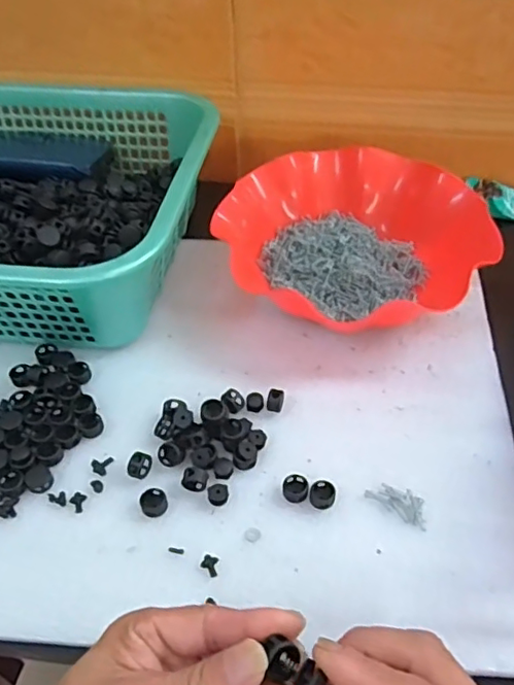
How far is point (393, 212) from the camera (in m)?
0.501
